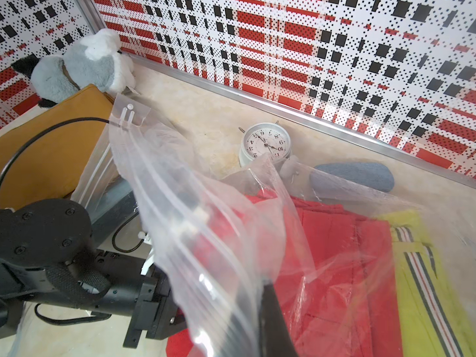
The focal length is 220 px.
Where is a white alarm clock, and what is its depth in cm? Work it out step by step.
Pixel: (265, 139)
Opposite edges: (240, 147), (289, 137)
Size in pixels = √((289 − 240)² + (147 − 137)²) = 50 px
Physical size ≈ 10.5 cm
Distance from the camera = focal length × physical size / size in pixels = 220 × 10.5 / 50 = 46.2 cm
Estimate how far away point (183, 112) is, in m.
0.592
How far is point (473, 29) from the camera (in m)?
0.332
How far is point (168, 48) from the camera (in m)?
0.659
